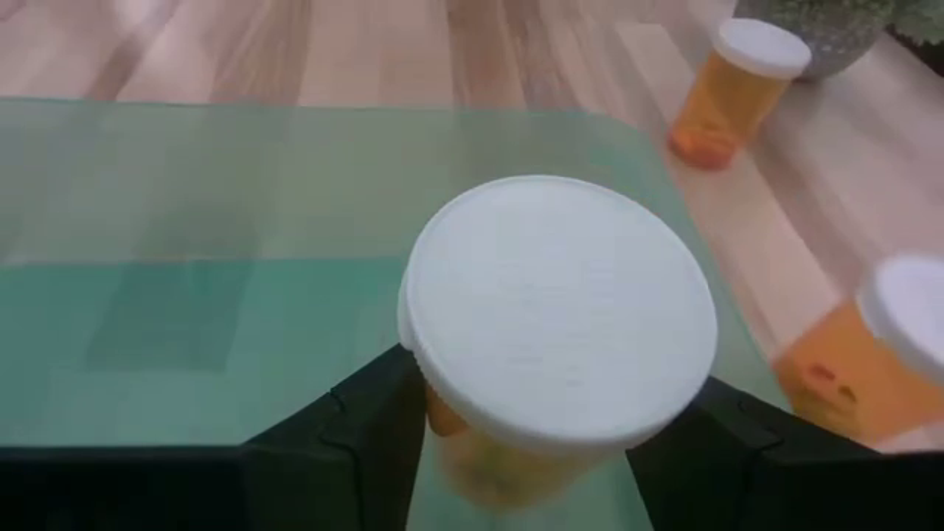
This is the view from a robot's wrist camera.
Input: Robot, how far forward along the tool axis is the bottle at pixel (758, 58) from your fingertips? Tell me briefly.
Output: 145 mm ahead.
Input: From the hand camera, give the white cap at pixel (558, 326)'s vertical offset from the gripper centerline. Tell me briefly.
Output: Jog 22 mm up.
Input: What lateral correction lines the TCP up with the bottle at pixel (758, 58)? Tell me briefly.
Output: 121 mm to the right, roughly.
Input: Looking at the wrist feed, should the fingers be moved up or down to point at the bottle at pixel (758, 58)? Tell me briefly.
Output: Should be up.
